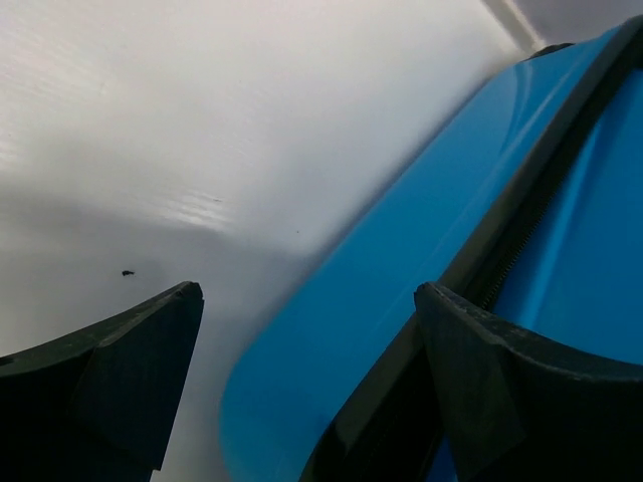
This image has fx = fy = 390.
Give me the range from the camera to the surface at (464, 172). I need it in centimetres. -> Approximately 22 cm.
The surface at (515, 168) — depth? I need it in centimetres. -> Approximately 19 cm.
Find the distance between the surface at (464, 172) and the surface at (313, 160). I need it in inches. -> Approximately 3 in.
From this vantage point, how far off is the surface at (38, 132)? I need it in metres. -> Approximately 0.16 m.
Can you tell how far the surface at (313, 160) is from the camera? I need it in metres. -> Approximately 0.24 m.
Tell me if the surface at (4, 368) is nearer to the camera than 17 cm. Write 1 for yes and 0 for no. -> 1
